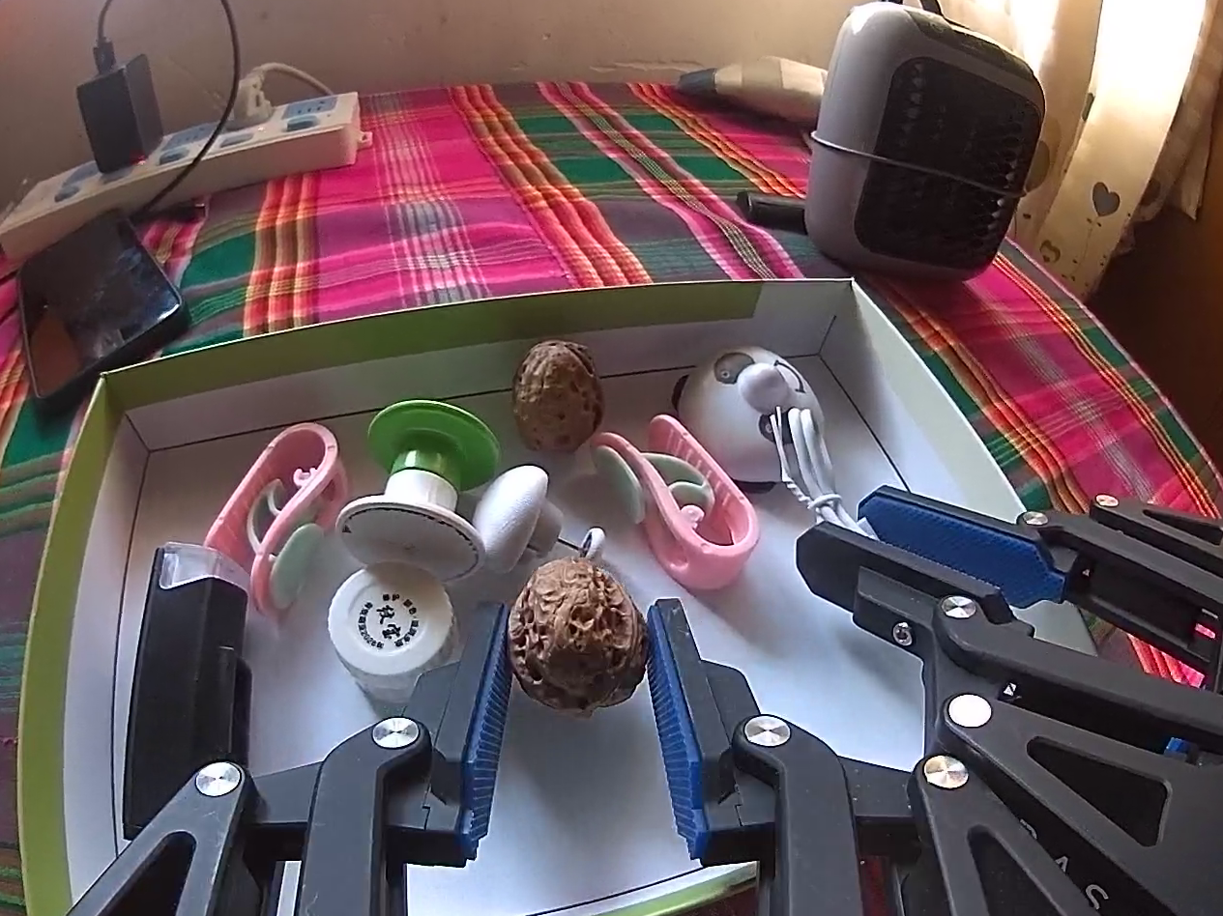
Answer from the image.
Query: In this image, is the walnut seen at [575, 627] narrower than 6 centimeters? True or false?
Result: true
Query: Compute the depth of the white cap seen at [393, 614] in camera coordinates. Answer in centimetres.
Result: The white cap seen at [393, 614] sits about 11.6 centimeters away.
